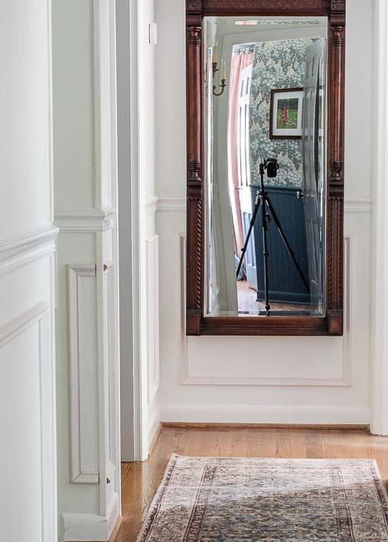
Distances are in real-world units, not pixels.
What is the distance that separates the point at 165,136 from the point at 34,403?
2959mm

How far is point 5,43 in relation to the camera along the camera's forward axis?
2364 mm

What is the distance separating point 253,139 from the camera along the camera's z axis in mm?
5295

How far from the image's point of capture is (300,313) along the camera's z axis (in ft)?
17.7

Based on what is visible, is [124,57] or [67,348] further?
[124,57]

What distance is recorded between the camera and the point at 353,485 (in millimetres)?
4397

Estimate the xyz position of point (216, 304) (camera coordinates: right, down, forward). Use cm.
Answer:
(10, 15, 541)

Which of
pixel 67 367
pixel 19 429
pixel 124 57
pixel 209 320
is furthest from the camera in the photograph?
pixel 209 320

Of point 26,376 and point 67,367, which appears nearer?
point 26,376

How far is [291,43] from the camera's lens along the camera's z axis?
5.28 meters

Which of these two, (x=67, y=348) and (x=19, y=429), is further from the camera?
(x=67, y=348)

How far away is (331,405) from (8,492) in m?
3.25

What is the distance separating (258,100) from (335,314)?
39.5 inches

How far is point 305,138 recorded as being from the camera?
5286mm

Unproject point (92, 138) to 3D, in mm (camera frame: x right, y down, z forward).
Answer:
(-306, -400, 3677)

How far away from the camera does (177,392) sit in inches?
217

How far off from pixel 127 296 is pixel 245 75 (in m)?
1.28

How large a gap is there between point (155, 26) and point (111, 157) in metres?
1.56

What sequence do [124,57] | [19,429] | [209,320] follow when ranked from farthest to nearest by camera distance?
[209,320] > [124,57] > [19,429]

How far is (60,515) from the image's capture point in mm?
3742

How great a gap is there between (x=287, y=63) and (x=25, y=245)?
3020 mm

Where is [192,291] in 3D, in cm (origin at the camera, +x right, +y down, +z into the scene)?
(-1, 9, 540)

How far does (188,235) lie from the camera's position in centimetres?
536
